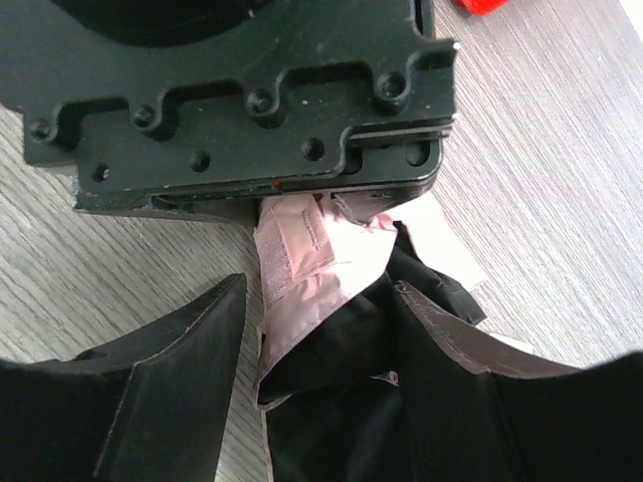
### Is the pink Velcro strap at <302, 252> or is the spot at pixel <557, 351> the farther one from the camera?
The spot at pixel <557, 351>

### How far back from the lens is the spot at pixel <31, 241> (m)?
0.132 metres

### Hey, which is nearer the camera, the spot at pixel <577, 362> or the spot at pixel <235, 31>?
The spot at pixel <235, 31>

